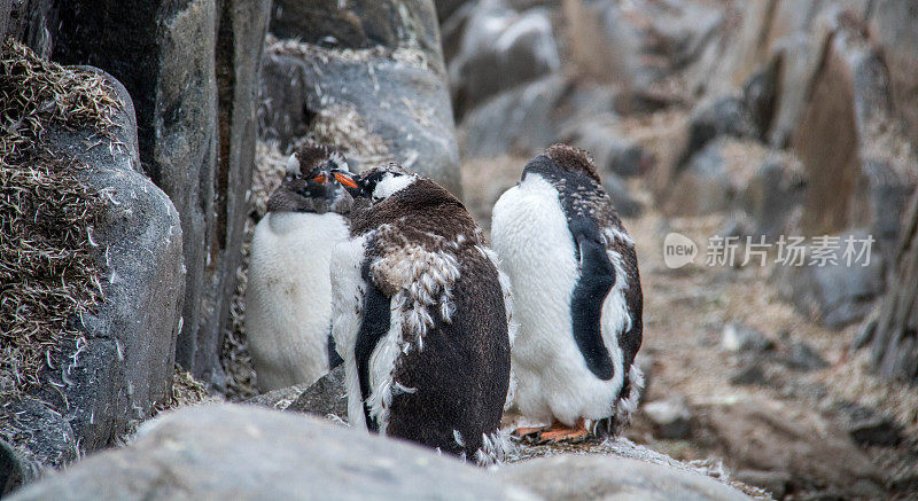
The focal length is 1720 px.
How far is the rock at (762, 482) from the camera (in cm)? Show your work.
Endpoints: (734, 473), (786, 489)
Physical size ≈ 34.1 cm
Size in pixels = √((786 - 734)² + (489 - 473)²) = 54 px
Distance = focal length · physical size / size in pixels = 1720 · 34.1 / 54 = 1086.1 cm
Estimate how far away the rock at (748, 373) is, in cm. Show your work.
Endpoints: (730, 380), (766, 379)
Physical size ≈ 32.2 cm
Size in pixels = √((766 - 730)² + (380 - 379)²) = 36 px
Distance = focal length · physical size / size in pixels = 1720 · 32.2 / 36 = 1538.4 cm
